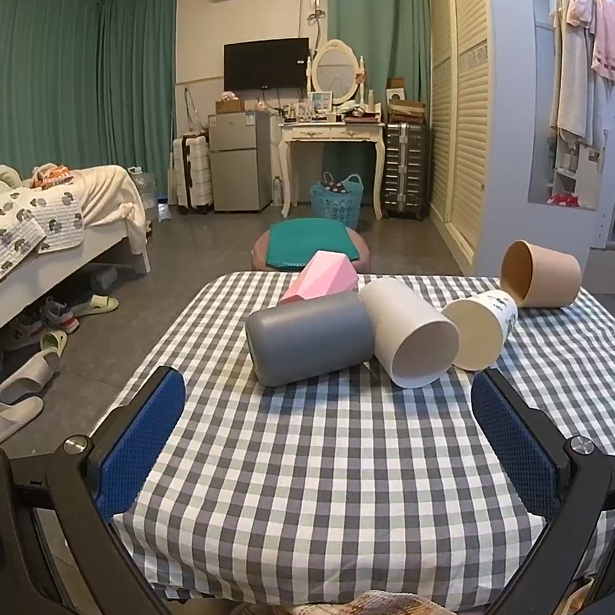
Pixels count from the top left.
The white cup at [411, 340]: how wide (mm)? The white cup at [411, 340]: about 64 mm.
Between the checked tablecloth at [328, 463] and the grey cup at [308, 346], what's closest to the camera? The checked tablecloth is in front.
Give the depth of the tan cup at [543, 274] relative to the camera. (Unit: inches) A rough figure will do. Close to 14 in.
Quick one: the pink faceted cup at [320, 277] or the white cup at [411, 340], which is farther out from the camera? The pink faceted cup is the more distant one.
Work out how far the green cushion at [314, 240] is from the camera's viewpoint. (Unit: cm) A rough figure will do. I'd say 78 cm.
